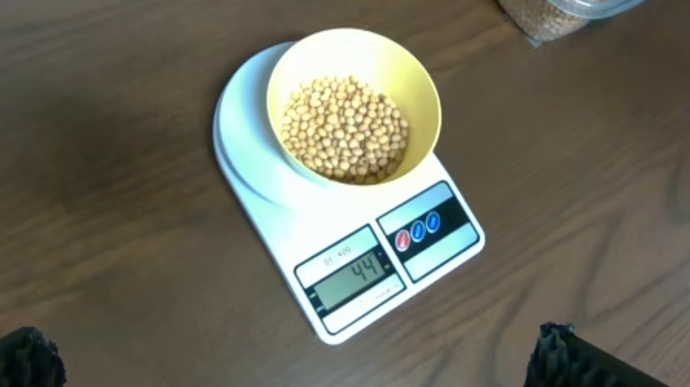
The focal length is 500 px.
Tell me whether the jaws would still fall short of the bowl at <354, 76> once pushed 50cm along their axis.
Nope.
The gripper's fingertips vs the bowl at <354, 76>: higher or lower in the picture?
In the picture, the gripper's fingertips appear lower than the bowl at <354, 76>.
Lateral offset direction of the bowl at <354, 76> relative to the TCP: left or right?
It's right for the bowl at <354, 76>.
